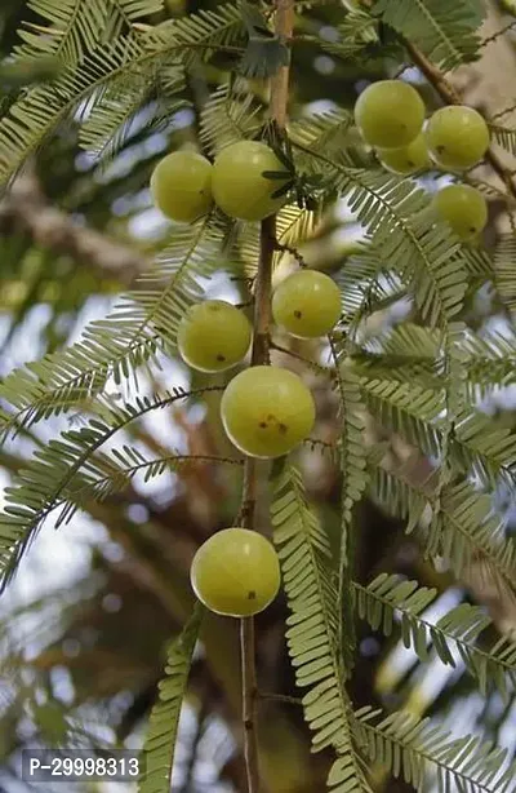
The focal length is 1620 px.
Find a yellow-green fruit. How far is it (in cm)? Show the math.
Position in the image: (267, 411)
Edges: (221, 410), (314, 412)
Size in the image = √((314 − 221)² + (412 − 410)²) = 93 px
Real size ≈ 3.1 cm
Depth = focal length × real size / size in the image = 1620 × 3.1 / 93 = 54.0 cm
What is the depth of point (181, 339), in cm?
58.1
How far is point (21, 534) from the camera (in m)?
0.538
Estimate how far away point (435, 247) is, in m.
0.550
